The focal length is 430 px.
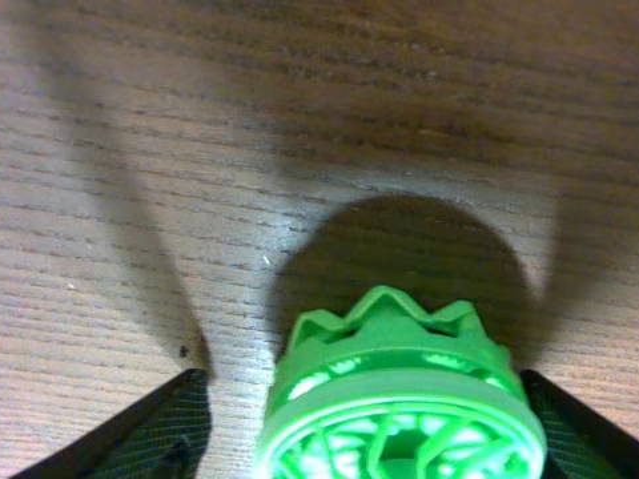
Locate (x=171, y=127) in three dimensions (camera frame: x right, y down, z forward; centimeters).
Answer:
(-2.2, -1.7, 6.5)

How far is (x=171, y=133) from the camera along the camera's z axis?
6.6 cm

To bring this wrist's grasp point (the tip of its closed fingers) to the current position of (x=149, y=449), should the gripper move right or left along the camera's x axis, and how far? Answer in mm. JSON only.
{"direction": "left", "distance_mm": 35}

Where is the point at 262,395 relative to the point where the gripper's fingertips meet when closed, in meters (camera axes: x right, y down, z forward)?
(-0.020, 0.002, 0.007)

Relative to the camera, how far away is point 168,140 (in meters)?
0.066

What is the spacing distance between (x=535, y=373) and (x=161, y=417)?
73mm

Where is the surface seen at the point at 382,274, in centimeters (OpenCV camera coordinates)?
(1.2, 0.6, 7.9)

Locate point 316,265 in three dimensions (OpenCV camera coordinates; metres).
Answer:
(0.000, 0.005, 0.079)

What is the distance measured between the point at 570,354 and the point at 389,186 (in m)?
0.058

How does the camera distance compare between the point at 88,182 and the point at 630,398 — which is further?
the point at 630,398

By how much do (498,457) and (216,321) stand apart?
57 millimetres

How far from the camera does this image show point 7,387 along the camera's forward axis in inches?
4.16

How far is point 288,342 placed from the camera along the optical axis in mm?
91

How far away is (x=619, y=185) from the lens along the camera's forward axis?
0.214ft

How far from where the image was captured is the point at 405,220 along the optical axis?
72 millimetres

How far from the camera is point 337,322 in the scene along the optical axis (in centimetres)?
7.7

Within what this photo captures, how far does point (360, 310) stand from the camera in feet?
0.250

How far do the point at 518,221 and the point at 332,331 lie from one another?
37 mm

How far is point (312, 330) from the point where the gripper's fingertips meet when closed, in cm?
2.4

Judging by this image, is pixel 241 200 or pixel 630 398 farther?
pixel 630 398

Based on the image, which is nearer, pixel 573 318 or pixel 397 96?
pixel 397 96

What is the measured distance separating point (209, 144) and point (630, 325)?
0.087m

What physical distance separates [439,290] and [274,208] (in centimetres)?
3.4

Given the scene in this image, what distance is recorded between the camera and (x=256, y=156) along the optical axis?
67mm
